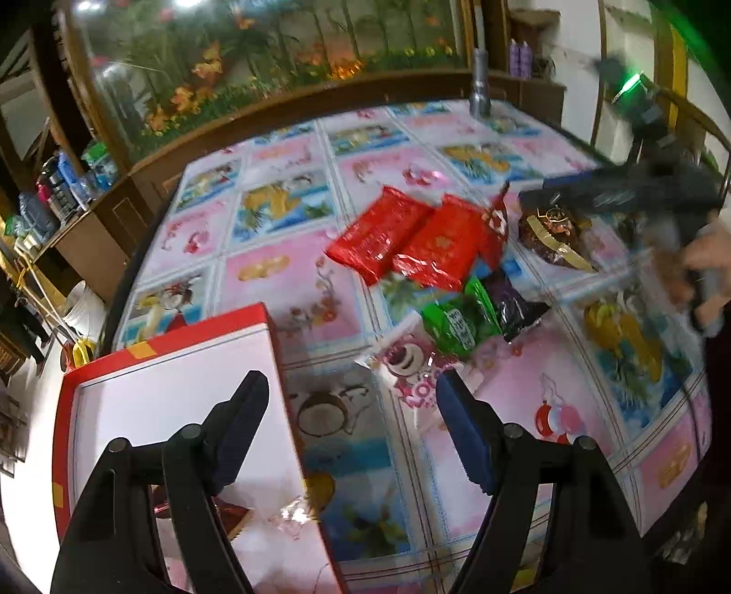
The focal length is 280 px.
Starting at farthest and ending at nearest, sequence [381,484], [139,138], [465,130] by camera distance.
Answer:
[139,138] → [465,130] → [381,484]

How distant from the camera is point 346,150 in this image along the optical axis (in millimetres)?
400

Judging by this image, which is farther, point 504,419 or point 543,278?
point 543,278

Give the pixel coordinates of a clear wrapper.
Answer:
(295, 514)

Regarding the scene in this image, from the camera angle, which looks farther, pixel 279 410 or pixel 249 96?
pixel 249 96

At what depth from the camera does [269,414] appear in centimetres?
16.8

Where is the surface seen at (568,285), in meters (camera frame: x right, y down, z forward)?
(0.187, -0.012, 0.190)

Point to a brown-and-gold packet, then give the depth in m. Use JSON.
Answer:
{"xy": [555, 238], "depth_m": 0.190}

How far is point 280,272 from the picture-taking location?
25.4cm

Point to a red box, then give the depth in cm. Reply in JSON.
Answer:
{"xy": [183, 393], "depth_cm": 18.2}

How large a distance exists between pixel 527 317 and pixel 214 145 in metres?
1.320

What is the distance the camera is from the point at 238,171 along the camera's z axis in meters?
0.431

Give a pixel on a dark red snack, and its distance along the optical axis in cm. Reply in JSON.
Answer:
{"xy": [233, 517], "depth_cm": 11.9}

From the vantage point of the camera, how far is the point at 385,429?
6.16 inches

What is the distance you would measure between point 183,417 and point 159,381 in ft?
0.151

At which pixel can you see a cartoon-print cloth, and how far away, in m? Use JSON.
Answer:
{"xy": [293, 283], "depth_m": 0.243}

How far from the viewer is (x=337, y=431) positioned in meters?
0.161

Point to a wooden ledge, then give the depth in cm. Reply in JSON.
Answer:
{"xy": [274, 105], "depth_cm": 96.3}

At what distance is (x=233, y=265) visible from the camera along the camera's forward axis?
0.901 ft

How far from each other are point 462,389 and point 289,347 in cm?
14.2

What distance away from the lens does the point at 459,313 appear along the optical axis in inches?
6.87

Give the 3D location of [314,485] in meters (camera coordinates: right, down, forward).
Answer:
(-0.022, 0.112, 0.141)

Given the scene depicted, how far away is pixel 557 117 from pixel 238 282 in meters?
1.881
